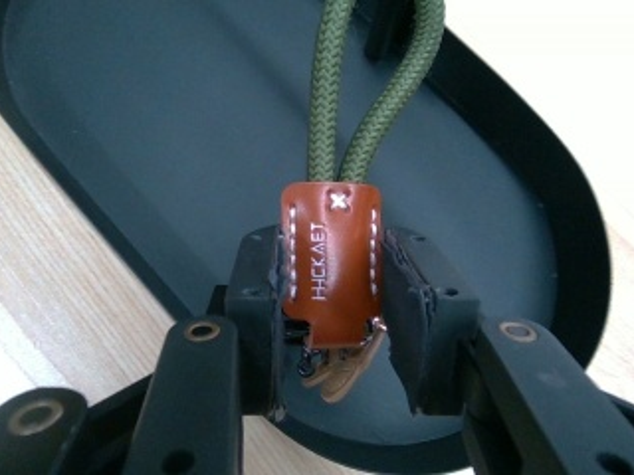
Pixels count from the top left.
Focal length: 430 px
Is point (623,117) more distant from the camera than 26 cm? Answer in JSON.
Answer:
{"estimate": false}
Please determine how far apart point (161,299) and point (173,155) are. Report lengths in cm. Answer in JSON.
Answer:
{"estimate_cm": 6.3}
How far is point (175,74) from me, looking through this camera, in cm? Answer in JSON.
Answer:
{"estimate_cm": 19.4}
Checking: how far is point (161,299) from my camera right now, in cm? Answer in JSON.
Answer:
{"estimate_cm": 17.5}
